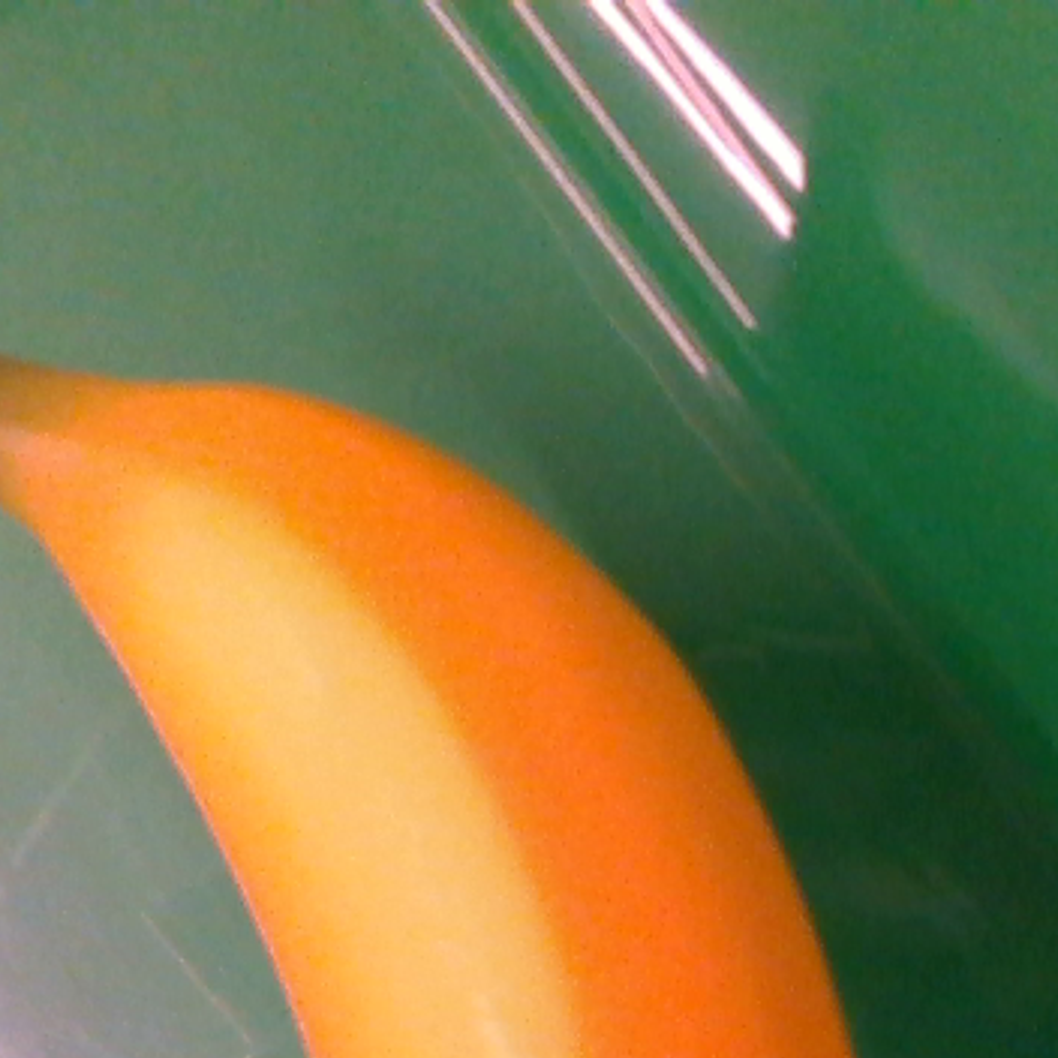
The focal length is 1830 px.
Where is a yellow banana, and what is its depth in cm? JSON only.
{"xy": [494, 834], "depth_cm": 11.4}
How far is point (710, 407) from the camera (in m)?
0.189
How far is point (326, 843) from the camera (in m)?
0.118
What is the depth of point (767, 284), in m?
0.182
